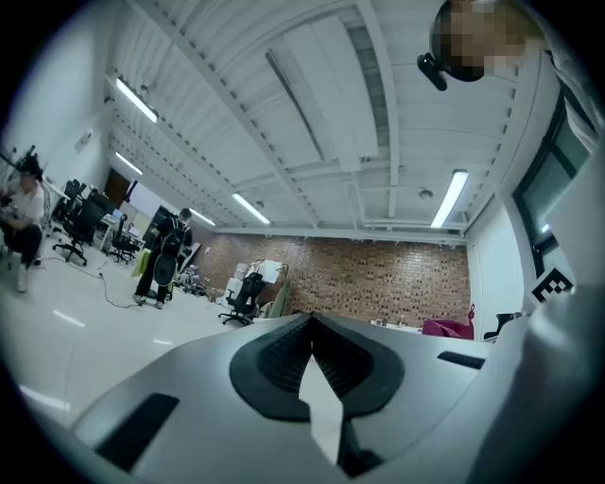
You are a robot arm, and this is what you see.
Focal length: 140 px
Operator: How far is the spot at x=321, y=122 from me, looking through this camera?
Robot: Close to 128.4 cm.
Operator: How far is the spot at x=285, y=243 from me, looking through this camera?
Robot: Close to 402.8 cm.
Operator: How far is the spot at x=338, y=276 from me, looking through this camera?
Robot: Close to 297.2 cm.
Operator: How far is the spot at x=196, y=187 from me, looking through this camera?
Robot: Close to 371.9 cm.
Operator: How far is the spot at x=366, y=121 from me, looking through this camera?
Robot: Close to 112.0 cm.
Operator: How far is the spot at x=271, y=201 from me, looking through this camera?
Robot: Close to 353.4 cm.
